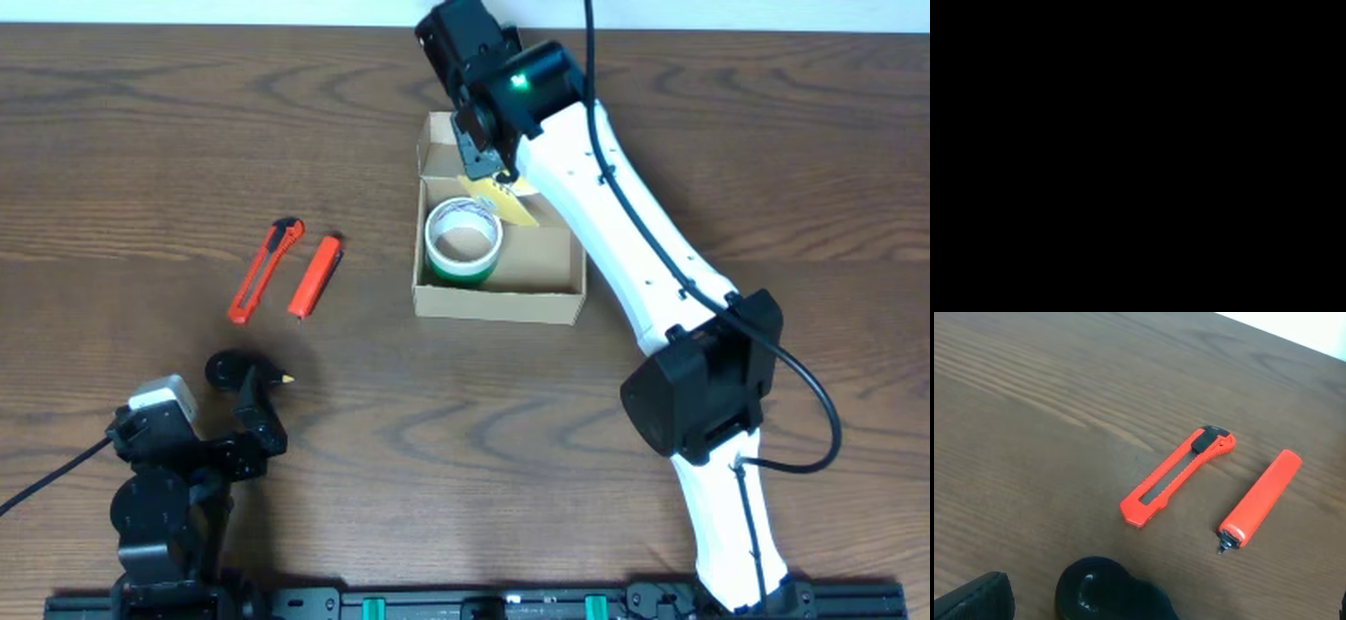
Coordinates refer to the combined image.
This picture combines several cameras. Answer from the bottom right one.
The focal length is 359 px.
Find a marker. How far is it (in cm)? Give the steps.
Pixel: (1260, 496)
Edge pixels: (1252, 488), (1274, 505)
Span in pixels = √((1274 - 1252)² + (505 - 488)²) = 28 px
True span ≈ 2.2 cm
Depth = focal length · true span / span in pixels = 359 · 2.2 / 28 = 28.2 cm
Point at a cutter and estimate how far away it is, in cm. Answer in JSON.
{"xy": [1175, 475], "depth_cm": 29.4}
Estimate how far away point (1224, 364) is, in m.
0.461
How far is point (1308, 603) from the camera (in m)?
0.259
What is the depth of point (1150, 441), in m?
0.327
